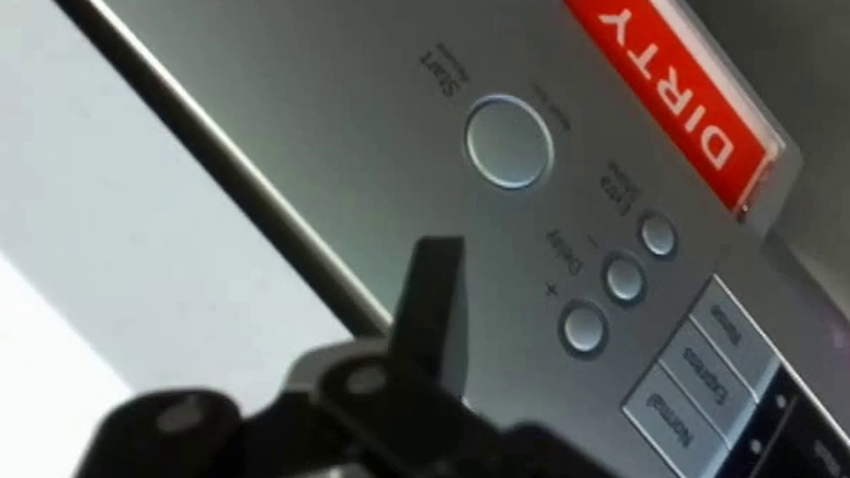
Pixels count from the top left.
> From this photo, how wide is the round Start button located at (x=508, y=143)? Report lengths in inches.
I'd estimate 0.9 in.
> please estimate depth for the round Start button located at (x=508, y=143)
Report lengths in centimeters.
Looks like 23.2 cm.
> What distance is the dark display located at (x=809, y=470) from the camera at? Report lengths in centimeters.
Approximately 25.5 cm.
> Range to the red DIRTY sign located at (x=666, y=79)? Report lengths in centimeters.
Close to 28.7 cm.
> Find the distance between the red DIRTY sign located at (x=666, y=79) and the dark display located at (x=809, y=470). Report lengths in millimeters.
107 mm or so.
